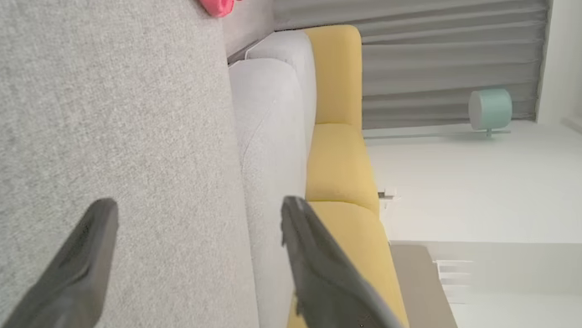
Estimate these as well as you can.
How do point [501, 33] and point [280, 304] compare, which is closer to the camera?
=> point [280, 304]
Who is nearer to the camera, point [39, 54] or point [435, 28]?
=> point [39, 54]
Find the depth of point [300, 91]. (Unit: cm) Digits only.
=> 155
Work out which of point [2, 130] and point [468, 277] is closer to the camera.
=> point [2, 130]
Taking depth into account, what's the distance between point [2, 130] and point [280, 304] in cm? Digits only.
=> 80
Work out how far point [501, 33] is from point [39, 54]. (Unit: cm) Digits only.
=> 407
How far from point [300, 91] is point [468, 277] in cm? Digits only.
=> 126
